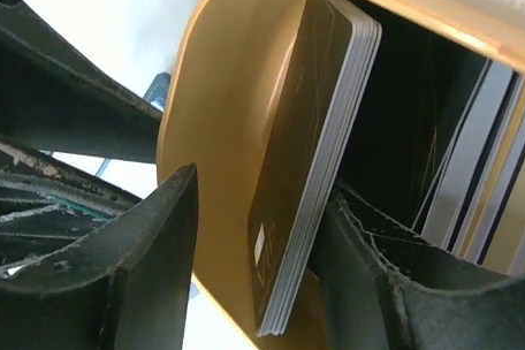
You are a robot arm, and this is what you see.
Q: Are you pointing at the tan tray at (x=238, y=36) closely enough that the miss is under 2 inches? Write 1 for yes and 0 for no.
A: 1
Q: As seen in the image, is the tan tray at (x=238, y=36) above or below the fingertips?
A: Above.
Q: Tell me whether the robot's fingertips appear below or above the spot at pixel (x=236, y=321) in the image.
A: Above.
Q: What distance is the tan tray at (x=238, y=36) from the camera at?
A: Approximately 6.0 inches.
